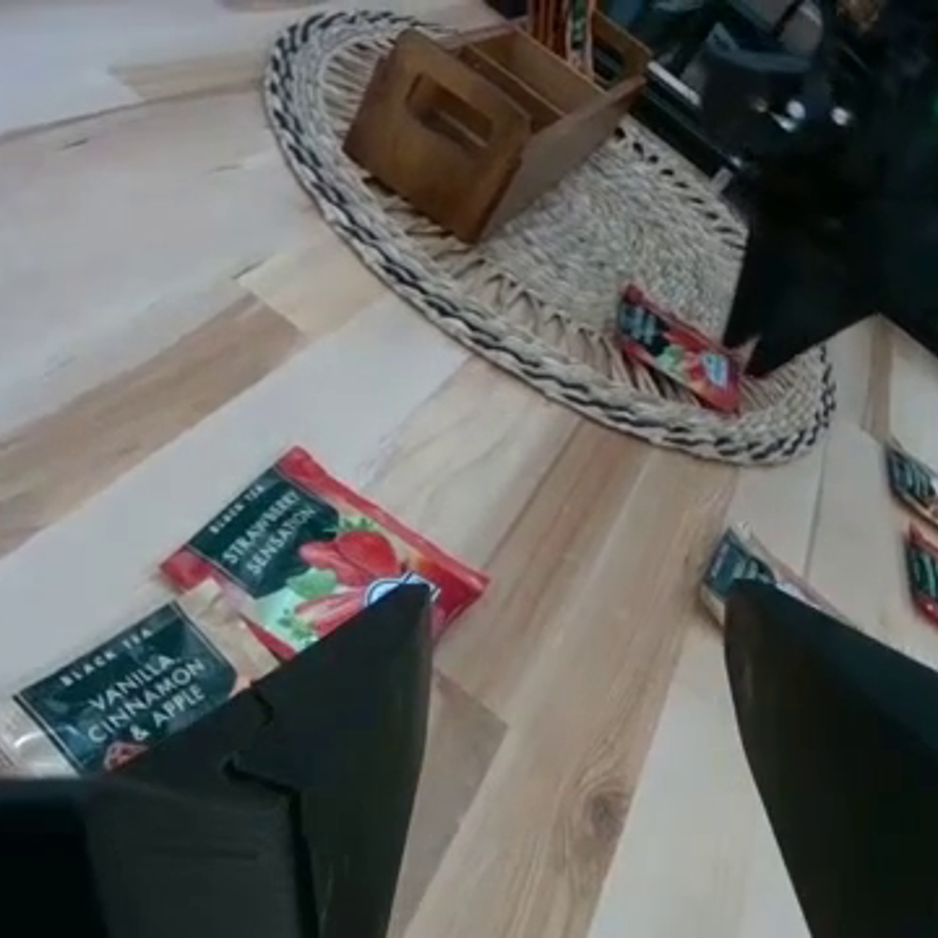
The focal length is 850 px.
Only counting the approach direction, the red sachet at 303,551 is forward of the fingertip plane by 13.0 cm.
Aligning the TCP with the wooden tray at 483,121 requires a shift to the left.
Compared with the fingertips, the red sachet at 303,551 sits off to the side by 7.1 cm left.
The distance between the lens and the wooden tray at 483,121 is 37.8 cm.
